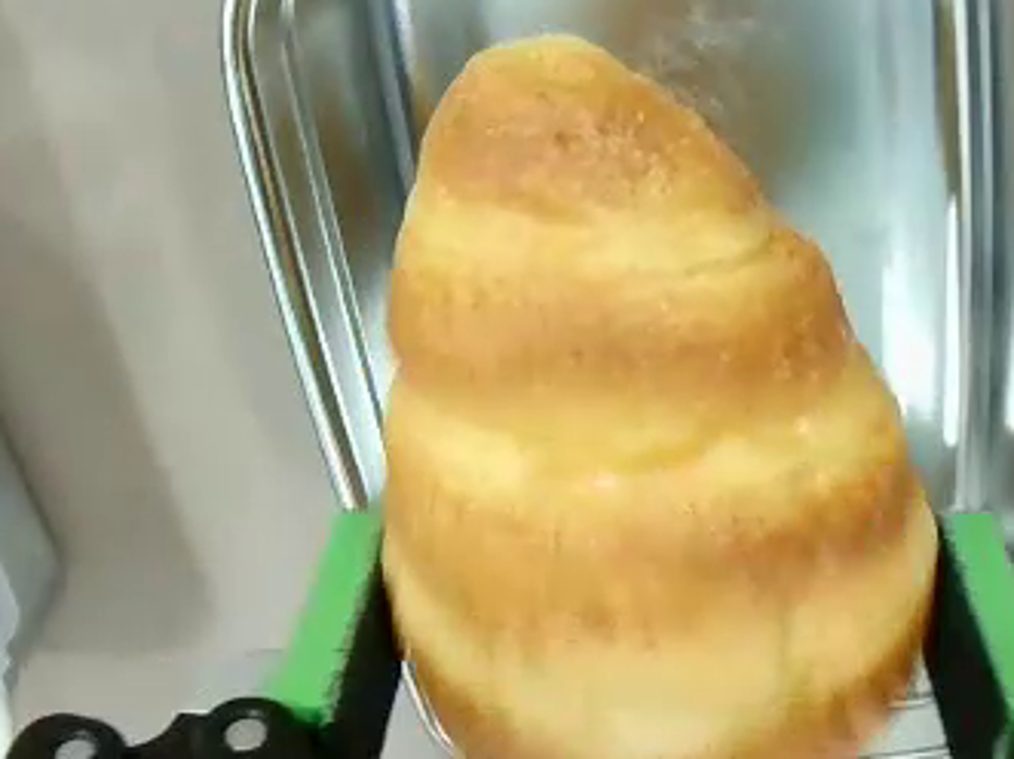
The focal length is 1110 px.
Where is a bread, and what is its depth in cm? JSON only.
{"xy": [647, 497], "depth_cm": 10.0}
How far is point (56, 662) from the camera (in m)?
0.278
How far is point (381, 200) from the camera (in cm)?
19.6
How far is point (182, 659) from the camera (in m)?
0.273
